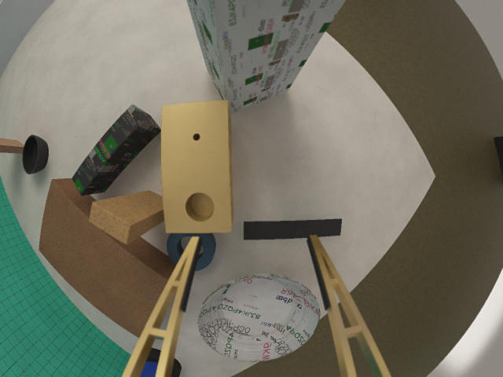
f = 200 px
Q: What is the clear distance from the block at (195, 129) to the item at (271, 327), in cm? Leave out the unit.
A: 5.8
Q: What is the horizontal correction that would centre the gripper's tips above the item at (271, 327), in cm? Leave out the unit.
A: 14.8
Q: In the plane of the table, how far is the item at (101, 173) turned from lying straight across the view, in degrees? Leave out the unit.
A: 40
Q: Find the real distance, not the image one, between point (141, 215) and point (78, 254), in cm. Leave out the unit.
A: 15.5
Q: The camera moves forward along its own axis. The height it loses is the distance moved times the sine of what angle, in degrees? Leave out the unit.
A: 84
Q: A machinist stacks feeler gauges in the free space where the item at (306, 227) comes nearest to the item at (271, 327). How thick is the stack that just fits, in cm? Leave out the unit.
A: 4.2
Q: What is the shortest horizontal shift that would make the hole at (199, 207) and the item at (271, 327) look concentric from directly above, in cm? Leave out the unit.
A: 16.2
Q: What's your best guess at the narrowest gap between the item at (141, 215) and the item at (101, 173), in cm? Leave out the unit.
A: 4.6
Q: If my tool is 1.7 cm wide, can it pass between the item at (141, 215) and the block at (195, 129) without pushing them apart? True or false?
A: false
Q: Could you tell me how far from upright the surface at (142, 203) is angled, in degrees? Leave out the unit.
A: 0
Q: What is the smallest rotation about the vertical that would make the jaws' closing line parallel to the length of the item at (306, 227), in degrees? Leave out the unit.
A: 1
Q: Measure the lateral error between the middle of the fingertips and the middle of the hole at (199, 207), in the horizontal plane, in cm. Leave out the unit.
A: 4.2
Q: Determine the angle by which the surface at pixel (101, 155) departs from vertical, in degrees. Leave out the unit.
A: 90
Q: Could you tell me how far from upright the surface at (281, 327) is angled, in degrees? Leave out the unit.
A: 45
